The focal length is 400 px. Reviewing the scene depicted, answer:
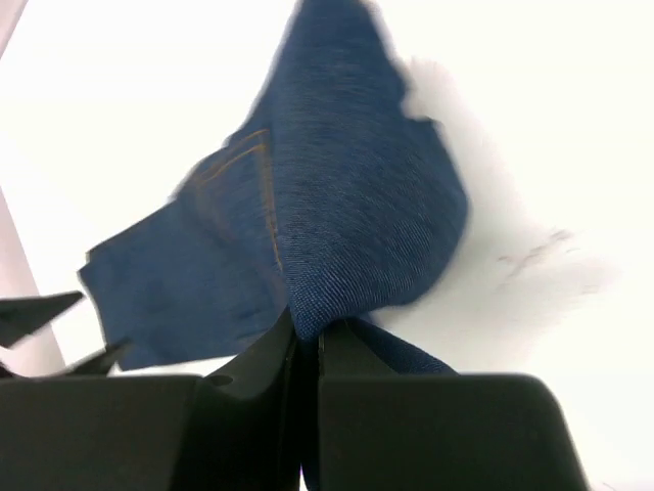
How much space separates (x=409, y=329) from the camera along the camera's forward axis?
0.985ft

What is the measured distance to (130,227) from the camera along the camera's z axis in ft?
1.51

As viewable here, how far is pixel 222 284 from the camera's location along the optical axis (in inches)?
14.82

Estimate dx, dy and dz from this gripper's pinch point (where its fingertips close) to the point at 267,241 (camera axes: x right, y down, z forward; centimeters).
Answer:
(-4.7, -2.5, 17.4)

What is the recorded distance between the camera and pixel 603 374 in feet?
0.77

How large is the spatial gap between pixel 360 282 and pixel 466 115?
6.68 inches

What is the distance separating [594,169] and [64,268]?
2.309 ft

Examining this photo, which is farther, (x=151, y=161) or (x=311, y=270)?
(x=151, y=161)

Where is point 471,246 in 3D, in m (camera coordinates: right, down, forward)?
(0.092, -0.002, 0.262)

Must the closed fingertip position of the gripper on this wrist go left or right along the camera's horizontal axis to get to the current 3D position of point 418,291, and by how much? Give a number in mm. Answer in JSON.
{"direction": "right", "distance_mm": 40}

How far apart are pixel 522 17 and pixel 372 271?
0.18 meters

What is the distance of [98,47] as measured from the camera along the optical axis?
0.44 meters

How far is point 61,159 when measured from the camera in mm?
545

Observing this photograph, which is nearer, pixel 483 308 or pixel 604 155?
pixel 604 155

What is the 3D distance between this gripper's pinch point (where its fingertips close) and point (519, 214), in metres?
0.16

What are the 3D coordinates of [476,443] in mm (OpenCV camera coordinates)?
(11, 14, 29)

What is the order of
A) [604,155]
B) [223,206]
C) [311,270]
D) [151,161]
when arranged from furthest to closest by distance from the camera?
1. [151,161]
2. [223,206]
3. [604,155]
4. [311,270]

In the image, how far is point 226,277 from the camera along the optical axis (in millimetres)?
371

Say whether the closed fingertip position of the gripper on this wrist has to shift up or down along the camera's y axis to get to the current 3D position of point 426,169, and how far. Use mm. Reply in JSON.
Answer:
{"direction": "up", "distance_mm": 56}

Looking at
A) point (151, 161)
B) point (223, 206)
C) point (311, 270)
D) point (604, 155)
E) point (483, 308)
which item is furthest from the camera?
point (151, 161)

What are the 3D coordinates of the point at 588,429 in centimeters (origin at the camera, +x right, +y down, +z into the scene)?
(15.9, 11.2, 24.4)

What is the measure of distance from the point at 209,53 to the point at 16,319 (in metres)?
0.29

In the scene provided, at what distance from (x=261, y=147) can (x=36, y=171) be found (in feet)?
1.63

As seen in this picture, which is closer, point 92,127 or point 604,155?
point 604,155

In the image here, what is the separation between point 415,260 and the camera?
0.16 meters

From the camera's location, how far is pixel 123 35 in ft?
1.35
